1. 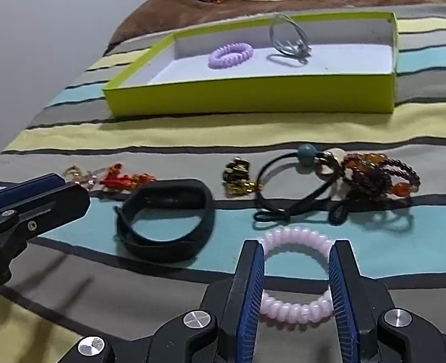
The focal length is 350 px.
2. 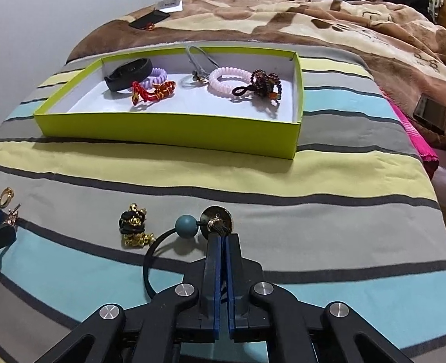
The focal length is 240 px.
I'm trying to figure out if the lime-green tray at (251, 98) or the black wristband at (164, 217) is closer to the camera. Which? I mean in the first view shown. black wristband
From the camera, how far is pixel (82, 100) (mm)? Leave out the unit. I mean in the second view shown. 270
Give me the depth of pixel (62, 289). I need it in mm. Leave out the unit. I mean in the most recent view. 116
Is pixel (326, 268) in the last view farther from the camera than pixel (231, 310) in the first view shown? Yes.
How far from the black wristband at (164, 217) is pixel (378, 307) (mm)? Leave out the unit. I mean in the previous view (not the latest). 162
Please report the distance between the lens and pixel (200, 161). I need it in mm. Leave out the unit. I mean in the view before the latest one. 253
